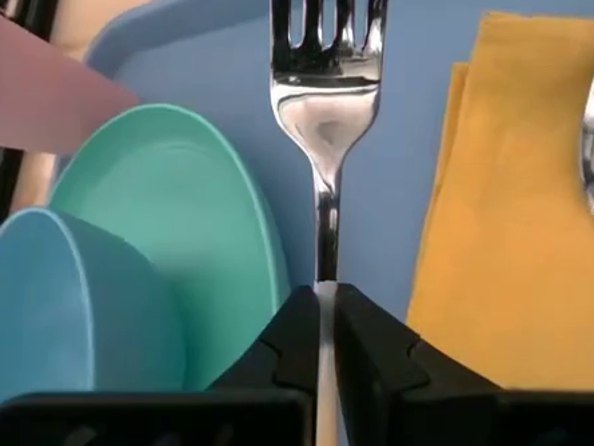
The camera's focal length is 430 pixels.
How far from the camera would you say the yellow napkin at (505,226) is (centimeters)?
14.1 cm
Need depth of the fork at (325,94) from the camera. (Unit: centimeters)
9.1 cm
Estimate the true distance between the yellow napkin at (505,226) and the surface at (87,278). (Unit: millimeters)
147 mm
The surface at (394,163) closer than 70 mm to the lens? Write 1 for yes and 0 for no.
0
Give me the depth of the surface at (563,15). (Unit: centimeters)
14.8 cm
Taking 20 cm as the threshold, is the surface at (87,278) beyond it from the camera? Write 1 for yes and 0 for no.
0
